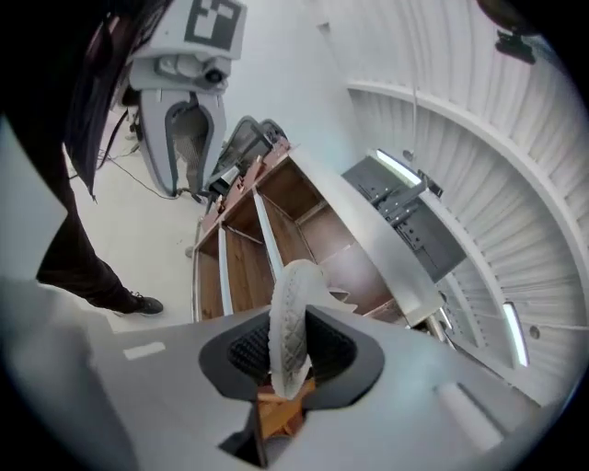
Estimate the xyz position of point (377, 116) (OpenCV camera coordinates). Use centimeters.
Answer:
(156.5, -230.3, 194.2)

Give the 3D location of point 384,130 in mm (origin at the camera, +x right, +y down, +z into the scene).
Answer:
(1730, -2088, 2067)

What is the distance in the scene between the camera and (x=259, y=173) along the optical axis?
66.1cm

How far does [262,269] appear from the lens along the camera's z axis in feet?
2.767

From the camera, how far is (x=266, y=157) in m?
0.729

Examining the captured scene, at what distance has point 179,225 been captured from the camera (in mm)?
964

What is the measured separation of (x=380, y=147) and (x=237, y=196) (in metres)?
3.396

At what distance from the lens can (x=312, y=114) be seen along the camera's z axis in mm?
2025

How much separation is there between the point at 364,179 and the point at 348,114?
236.3 centimetres

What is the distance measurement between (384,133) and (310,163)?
2.990 metres

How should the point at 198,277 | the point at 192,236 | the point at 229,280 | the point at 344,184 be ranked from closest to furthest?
the point at 344,184, the point at 229,280, the point at 198,277, the point at 192,236

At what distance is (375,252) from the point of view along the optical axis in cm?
26.7

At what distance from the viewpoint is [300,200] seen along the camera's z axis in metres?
0.854

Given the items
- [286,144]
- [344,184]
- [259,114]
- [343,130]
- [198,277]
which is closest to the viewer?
[344,184]

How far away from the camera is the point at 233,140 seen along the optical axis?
2.875ft

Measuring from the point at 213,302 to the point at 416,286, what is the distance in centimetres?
93.5

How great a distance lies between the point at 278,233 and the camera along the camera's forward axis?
588mm

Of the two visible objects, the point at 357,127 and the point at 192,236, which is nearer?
the point at 192,236

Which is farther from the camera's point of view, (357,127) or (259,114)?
(357,127)

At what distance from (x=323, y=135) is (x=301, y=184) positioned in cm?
240.2

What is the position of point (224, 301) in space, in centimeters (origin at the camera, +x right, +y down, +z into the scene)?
(-30.1, 27.2, 50.9)

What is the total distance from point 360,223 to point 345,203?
69mm

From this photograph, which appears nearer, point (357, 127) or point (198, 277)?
point (198, 277)
